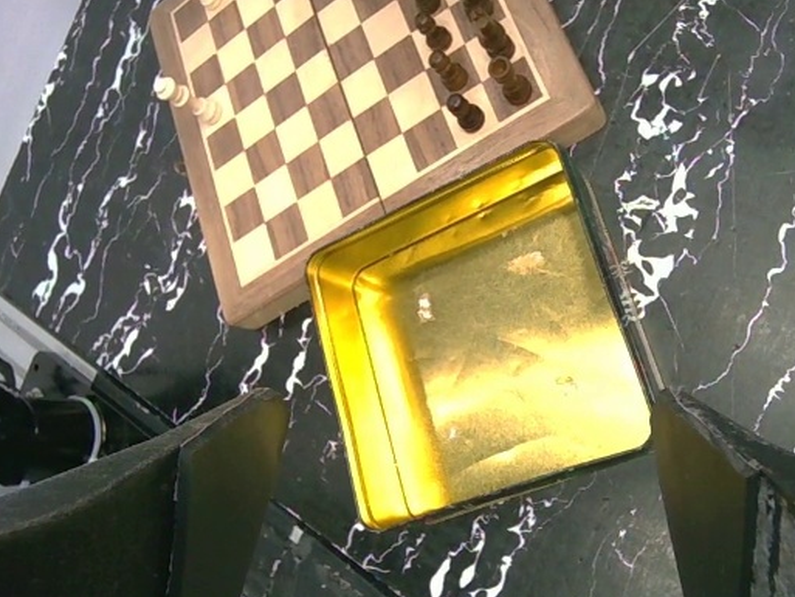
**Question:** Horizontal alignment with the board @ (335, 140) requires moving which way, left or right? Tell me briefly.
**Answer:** Left, that's it.

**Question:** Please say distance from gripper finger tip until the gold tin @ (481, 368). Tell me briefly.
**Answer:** The gold tin @ (481, 368) is 25.5 centimeters away.

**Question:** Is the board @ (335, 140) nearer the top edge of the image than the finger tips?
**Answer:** Yes.

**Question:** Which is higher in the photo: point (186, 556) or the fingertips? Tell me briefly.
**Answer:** The fingertips are higher in the photo.

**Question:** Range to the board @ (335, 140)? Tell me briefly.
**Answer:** Maybe 44.4 centimeters.

